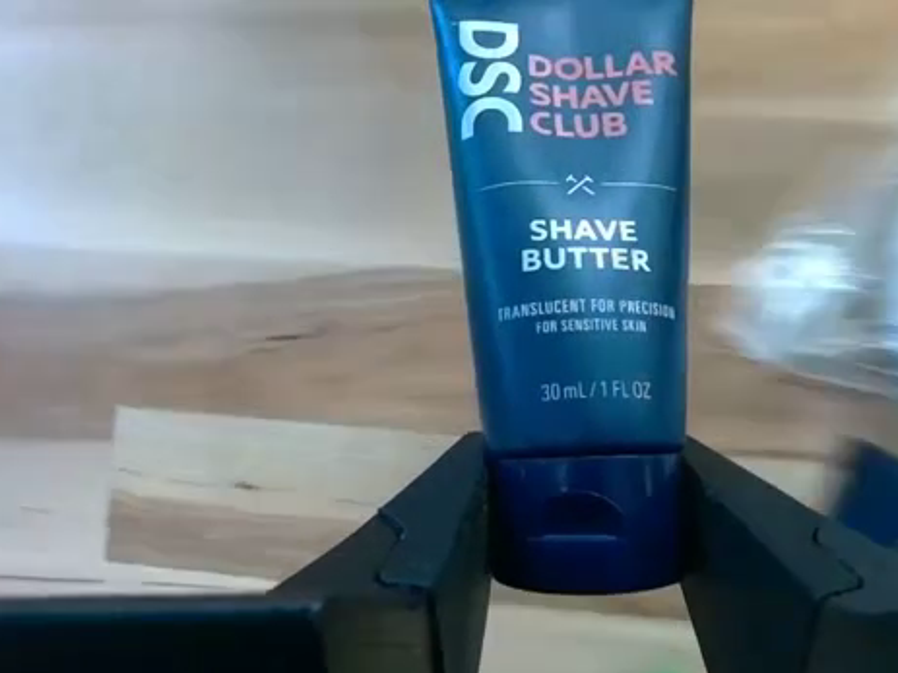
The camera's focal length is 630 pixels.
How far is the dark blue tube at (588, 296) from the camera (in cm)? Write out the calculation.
Actual size ≈ 3.3 cm
Edges: (468, 296), (685, 296)
Size in pixels = 685 − 468 = 217 px
Distance from the camera = focal length × actual size ÷ size in pixels = 630 × 3.3 ÷ 217 = 9.6 cm
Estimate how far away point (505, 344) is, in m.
0.093
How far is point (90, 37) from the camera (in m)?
0.172
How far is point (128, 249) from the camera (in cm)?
17.2
